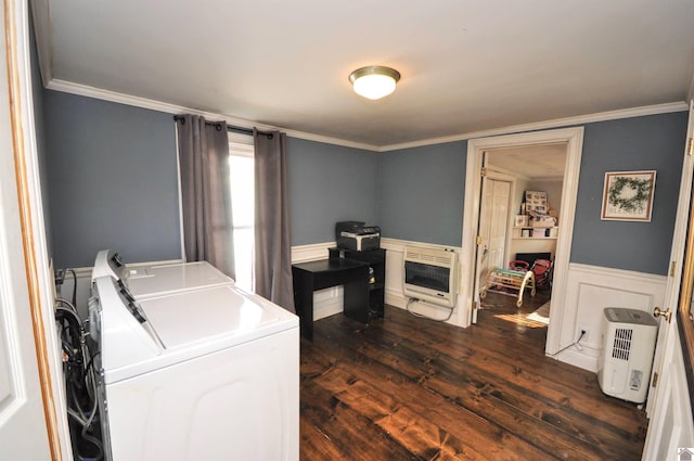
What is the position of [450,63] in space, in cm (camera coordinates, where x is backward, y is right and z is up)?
(-163, 57, 92)

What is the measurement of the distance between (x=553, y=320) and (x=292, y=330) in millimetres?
2701

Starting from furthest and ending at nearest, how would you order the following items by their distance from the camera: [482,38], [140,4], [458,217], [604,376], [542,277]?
[542,277] > [458,217] > [604,376] > [482,38] > [140,4]

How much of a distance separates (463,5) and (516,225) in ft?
16.9

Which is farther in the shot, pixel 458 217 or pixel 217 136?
pixel 458 217

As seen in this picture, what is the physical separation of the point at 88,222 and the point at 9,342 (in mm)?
1886

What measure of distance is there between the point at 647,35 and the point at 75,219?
343 centimetres

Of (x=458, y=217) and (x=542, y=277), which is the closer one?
(x=458, y=217)

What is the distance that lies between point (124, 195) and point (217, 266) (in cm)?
89

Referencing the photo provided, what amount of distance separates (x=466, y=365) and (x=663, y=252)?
5.77ft

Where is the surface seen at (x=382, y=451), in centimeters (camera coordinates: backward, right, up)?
(-173, 21, -130)

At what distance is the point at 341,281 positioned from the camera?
3.29m

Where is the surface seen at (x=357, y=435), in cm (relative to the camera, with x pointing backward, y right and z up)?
(-185, 6, -129)

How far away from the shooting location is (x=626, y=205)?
7.86 ft

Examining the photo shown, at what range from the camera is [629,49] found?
144 centimetres

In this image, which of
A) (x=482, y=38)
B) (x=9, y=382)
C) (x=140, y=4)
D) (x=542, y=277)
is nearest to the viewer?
(x=9, y=382)

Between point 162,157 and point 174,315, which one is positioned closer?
point 174,315

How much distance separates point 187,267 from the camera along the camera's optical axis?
7.24 feet

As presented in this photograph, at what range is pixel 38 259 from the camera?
2.38ft

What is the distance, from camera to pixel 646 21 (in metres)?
1.22

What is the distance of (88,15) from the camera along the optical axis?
125cm

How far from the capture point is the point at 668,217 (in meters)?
2.23

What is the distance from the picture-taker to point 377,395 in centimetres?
223
